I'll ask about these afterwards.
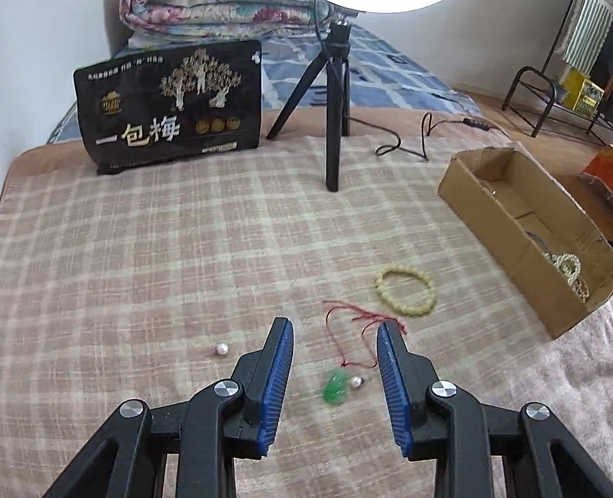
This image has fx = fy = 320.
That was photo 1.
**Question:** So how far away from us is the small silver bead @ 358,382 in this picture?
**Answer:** approximately 9.1 inches

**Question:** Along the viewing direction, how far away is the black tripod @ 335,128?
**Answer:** approximately 13.9 inches

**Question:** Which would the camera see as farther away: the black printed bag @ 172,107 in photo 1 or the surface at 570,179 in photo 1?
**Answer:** the surface at 570,179 in photo 1

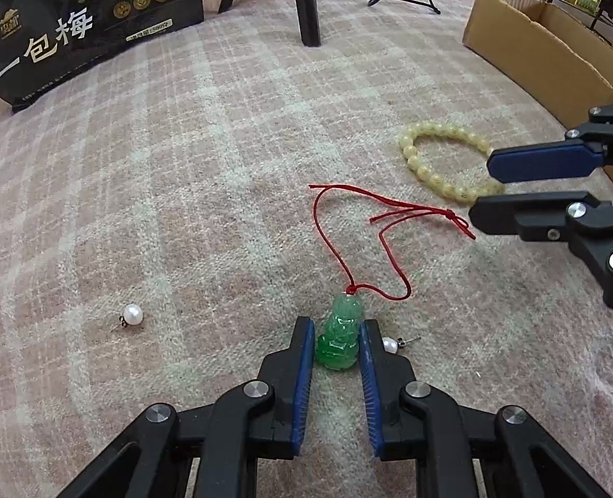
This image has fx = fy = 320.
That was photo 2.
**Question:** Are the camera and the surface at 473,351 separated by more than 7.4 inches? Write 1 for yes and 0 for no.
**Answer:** 0

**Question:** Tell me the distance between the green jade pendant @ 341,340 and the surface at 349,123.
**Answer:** approximately 4.6 inches

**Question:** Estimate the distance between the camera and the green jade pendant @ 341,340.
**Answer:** approximately 4.4 inches

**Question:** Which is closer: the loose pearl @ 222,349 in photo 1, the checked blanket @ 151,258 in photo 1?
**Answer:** the loose pearl

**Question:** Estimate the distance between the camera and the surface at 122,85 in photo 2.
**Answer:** approximately 7.6 inches

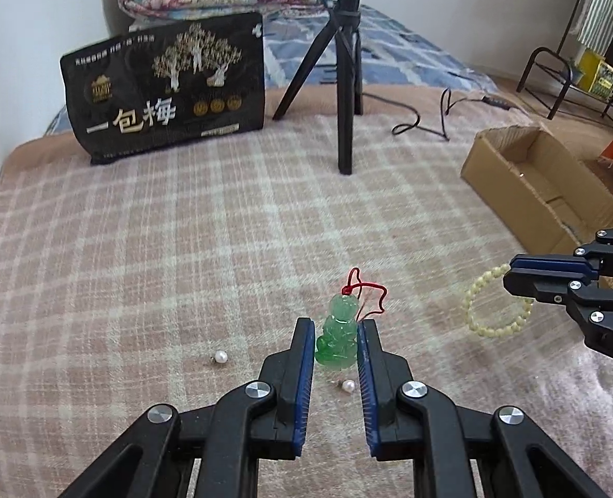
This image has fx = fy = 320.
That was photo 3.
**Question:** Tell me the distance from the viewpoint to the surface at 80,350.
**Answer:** approximately 7.6 inches

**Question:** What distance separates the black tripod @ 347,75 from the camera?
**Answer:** approximately 11.5 inches

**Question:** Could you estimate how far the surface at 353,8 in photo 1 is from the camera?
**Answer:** approximately 10.3 inches

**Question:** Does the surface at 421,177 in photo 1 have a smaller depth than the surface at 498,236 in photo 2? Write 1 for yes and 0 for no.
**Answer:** 0

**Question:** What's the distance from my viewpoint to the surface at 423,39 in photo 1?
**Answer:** approximately 55.8 inches

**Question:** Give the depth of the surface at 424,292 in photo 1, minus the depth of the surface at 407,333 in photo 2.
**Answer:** 7.0 inches

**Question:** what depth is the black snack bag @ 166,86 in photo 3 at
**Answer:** approximately 11.5 inches

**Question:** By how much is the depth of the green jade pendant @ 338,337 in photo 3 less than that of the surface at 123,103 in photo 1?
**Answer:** 7.4 inches

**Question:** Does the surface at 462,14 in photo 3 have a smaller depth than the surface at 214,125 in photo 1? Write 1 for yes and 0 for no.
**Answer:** 0

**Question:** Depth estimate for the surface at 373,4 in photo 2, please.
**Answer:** approximately 10.1 inches

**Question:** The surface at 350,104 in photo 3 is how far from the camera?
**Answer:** approximately 12.2 inches

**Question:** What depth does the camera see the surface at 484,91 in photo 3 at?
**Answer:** approximately 23.3 inches

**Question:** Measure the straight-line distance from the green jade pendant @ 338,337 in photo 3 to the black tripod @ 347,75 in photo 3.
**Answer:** approximately 10.8 inches

